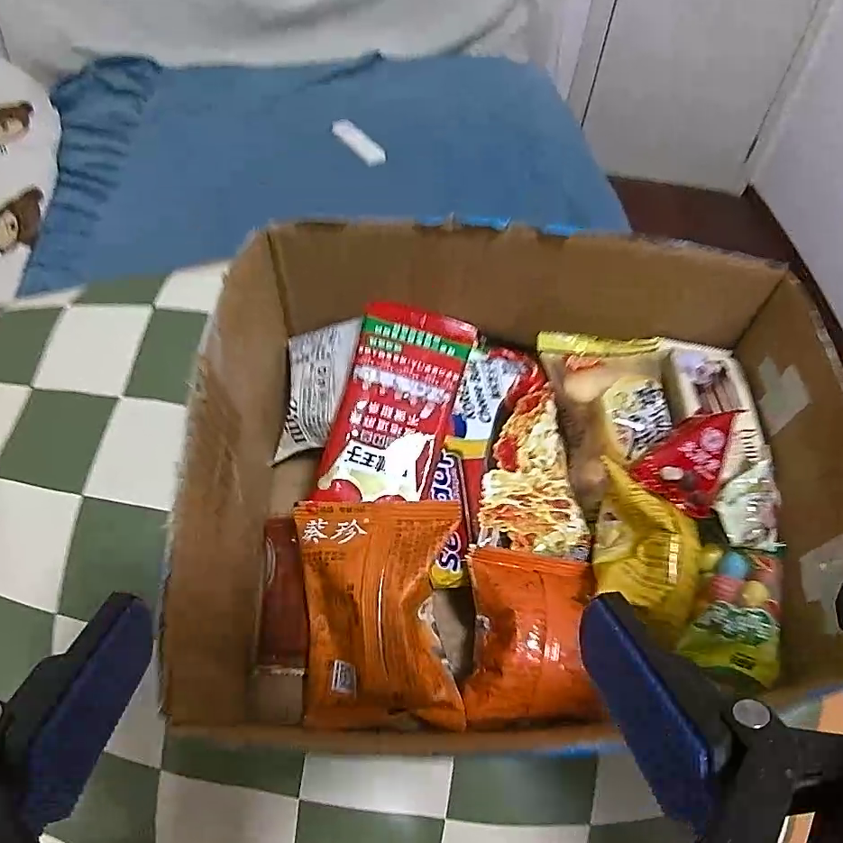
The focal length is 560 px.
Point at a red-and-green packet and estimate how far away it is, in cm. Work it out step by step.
Location: (395, 403)
Endpoints: (342, 397), (450, 429)
Span in the image = √((450 - 342)² + (429 - 397)²) = 113 px
True span ≈ 5.7 cm
Distance from the camera = focal length · true span / span in the image = 560 · 5.7 / 113 = 28.2 cm
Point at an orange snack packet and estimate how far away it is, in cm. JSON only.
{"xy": [373, 620], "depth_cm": 22.6}
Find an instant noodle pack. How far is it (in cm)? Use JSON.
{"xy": [526, 466], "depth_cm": 27.8}
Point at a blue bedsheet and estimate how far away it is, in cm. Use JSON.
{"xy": [269, 159], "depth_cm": 100.6}
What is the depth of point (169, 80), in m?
1.146
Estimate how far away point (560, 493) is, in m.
0.273
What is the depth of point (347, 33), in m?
1.174
